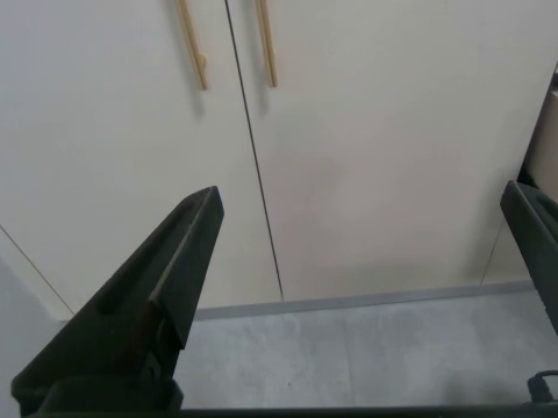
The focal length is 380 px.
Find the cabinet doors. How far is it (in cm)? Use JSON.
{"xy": [371, 151], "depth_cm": 51.3}
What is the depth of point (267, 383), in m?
0.690
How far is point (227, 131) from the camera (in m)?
0.465
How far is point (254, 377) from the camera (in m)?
0.697
